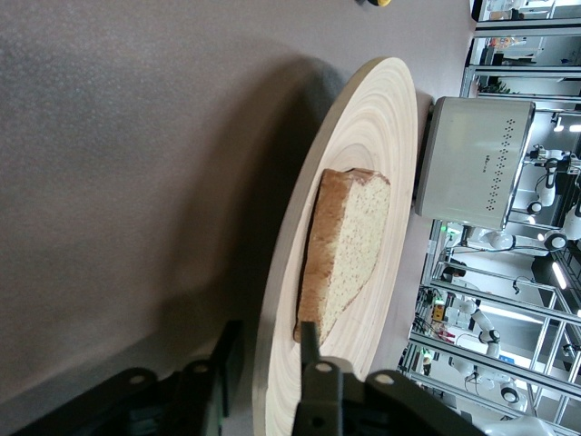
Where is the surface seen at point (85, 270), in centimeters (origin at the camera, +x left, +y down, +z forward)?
(6.6, 1.5, 11.2)

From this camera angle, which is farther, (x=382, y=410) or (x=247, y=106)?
(x=247, y=106)

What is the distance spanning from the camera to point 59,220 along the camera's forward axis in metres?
0.101

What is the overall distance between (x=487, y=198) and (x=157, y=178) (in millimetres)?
679

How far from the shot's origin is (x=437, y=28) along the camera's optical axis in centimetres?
59.7

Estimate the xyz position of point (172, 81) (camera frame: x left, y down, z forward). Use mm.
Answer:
(44, -51, 127)

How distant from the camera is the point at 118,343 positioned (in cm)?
12.9

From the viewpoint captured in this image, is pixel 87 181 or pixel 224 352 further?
pixel 224 352

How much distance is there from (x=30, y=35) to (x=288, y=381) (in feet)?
0.708

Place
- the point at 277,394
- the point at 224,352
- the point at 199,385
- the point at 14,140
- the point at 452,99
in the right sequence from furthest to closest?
the point at 452,99
the point at 277,394
the point at 224,352
the point at 199,385
the point at 14,140

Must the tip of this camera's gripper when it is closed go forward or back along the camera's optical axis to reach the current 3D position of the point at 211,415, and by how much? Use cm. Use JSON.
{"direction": "back", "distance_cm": 7.4}

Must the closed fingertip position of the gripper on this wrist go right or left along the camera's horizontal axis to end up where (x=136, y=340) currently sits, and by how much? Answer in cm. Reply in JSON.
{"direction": "left", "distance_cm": 5.1}

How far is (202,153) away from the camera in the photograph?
14.9 centimetres

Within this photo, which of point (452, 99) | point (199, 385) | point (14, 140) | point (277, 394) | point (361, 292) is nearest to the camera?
point (14, 140)

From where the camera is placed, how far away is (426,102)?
0.649 metres

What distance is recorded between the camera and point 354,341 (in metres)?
0.345

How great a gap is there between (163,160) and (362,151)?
0.184m

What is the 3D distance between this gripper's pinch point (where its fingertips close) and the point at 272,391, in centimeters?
3.6

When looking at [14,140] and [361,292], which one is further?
[361,292]

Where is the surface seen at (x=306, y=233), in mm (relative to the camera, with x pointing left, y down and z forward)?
(-8, 7, 218)

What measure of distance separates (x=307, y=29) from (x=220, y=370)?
0.615 feet

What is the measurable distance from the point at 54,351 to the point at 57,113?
0.233 ft

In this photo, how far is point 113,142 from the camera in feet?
0.364

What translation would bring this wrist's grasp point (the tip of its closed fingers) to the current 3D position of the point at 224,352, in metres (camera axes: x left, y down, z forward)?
(0.015, -0.013, -0.033)

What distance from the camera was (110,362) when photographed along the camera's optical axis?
128 mm

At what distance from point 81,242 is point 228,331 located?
2.69 inches

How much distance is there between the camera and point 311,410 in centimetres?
9.0
